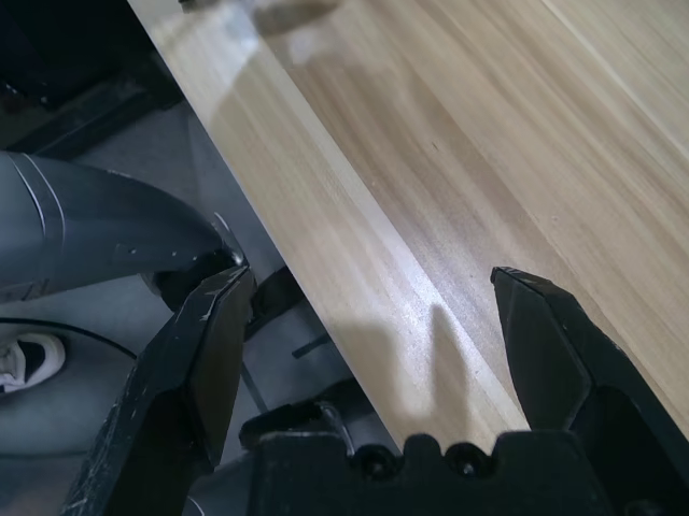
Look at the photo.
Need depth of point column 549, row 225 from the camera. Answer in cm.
19.6 centimeters
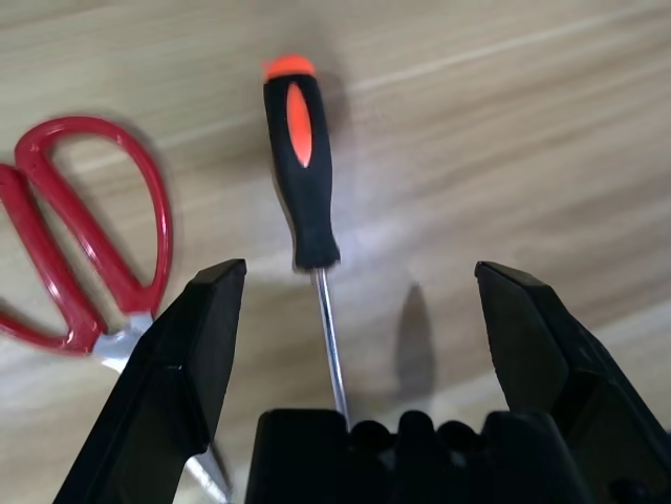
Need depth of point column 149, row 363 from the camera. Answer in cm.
8.0 centimeters
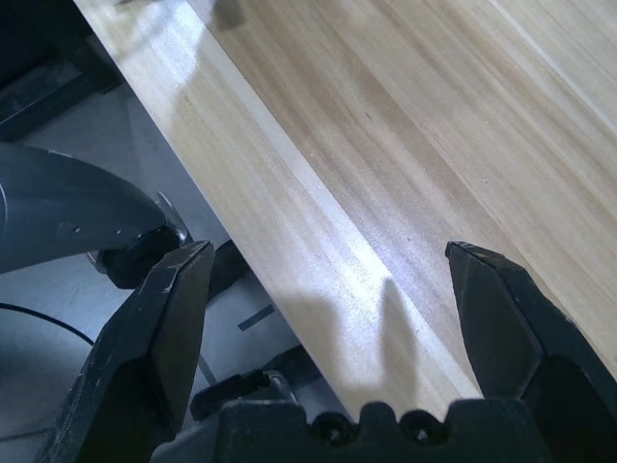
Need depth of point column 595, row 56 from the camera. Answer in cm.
21.2 centimeters
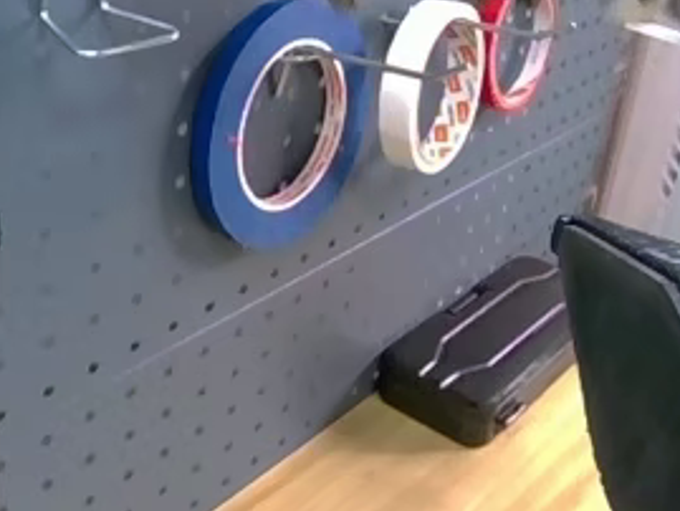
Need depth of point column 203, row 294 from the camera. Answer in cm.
46.3 centimeters
